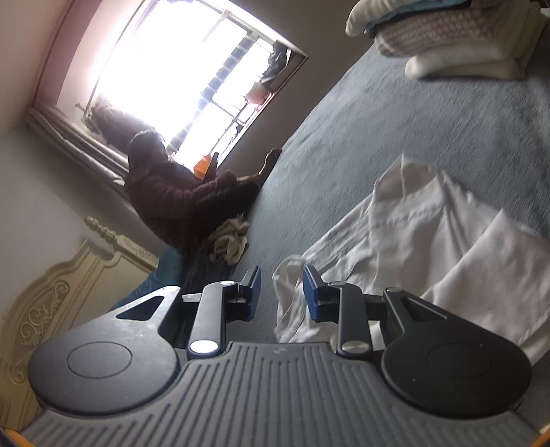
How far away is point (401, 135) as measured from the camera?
36.4 centimetres

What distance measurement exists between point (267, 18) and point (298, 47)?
292 mm

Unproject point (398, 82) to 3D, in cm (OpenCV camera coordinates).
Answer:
(26.1, -30.2, 46.7)

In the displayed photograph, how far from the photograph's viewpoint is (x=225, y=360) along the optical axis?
0.179 feet

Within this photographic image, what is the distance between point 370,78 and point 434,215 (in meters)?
0.60

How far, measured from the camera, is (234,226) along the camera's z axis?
86.6cm

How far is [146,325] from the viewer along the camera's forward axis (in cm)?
6.3

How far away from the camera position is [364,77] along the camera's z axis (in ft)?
2.28

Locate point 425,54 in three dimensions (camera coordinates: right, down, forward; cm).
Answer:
(23.7, -27.0, 30.8)

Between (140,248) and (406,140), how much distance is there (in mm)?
1725

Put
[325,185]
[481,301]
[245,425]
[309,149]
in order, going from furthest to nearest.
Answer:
[309,149] → [325,185] → [481,301] → [245,425]

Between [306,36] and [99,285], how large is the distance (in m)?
2.06

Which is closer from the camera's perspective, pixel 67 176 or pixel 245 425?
pixel 245 425

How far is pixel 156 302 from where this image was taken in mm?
78

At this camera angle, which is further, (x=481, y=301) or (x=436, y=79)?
(x=436, y=79)

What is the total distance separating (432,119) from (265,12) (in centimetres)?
154.5

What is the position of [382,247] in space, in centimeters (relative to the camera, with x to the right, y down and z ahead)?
(11.8, 3.2, 28.2)

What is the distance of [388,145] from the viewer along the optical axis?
38.1 centimetres

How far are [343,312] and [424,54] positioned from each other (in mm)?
438

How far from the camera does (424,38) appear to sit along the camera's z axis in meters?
0.27

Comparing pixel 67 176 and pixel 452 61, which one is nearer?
pixel 452 61

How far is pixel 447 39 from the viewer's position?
235mm

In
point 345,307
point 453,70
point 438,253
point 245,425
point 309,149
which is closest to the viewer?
point 245,425
